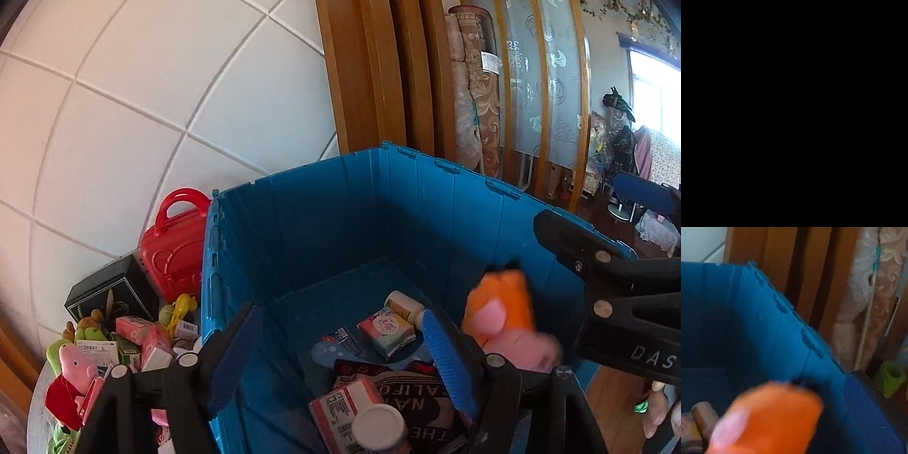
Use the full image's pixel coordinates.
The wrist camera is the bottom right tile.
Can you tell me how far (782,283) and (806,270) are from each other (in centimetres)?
9.9

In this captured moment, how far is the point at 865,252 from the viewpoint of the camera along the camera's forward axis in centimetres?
95.7

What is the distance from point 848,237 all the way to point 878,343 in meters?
0.679

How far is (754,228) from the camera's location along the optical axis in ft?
2.356

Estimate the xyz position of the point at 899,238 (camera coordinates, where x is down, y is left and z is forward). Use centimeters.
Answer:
(-40.4, -47.0, 97.2)

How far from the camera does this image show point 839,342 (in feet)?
3.813

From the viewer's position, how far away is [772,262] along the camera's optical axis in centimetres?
77.9

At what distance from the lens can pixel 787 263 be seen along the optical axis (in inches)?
31.61

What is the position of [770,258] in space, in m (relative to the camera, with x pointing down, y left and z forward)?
(-0.256, 0.070, 0.766)

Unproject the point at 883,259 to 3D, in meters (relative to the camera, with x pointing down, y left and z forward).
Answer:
(-0.324, -0.394, 1.014)

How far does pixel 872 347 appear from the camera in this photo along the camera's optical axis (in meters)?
1.253

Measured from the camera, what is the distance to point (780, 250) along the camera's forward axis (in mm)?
767

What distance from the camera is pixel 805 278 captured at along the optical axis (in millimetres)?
871

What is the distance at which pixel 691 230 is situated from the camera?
2.196 ft
